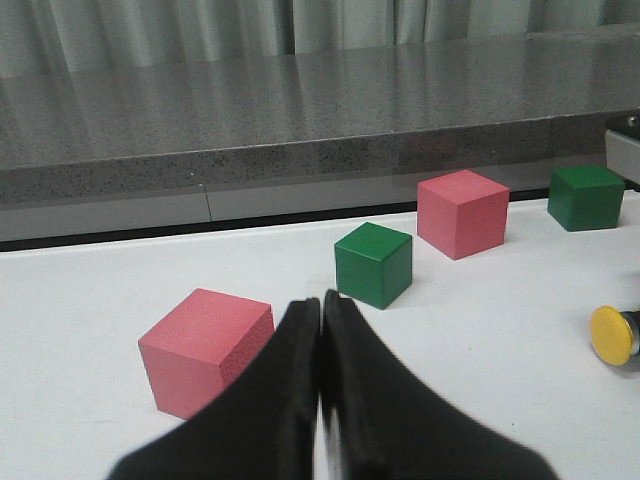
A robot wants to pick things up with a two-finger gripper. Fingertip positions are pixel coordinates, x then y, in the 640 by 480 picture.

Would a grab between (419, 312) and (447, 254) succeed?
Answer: No

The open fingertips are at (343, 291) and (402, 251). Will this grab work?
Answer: Yes

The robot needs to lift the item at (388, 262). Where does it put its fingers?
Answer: [[333, 256], [420, 284]]

